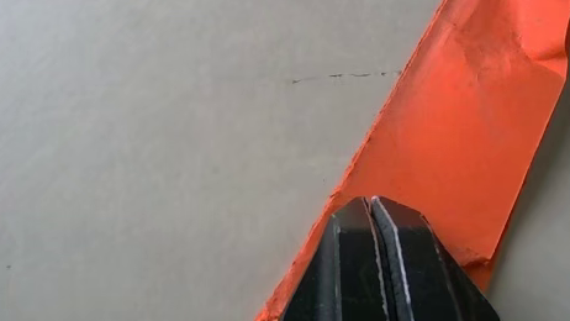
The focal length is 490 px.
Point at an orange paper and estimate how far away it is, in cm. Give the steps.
Location: (462, 153)
Endpoints: (361, 145), (505, 229)
Size in pixels = sqrt((505 - 361)^2 + (229 - 145)^2) = 167 px
Actual size: about 3.7 cm
Distance = focal length * actual size / size in pixels = 490 * 3.7 / 167 = 10.9 cm
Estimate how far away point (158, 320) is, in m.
0.101
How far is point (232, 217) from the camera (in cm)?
11.1
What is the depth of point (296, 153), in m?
0.117
